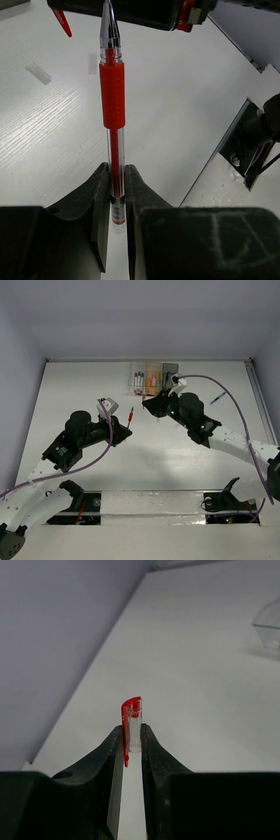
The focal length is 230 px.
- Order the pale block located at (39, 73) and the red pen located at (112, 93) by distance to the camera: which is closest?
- The red pen.
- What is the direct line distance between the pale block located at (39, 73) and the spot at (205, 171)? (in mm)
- Approx. 362 millimetres.
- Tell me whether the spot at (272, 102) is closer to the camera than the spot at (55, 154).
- No.
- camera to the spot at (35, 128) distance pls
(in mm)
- Approx. 347 millimetres.
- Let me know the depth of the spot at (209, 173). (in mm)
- Approx. 470 millimetres.
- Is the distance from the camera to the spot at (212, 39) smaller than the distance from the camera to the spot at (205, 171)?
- No.
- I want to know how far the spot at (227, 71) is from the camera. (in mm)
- Approx. 611 millimetres.
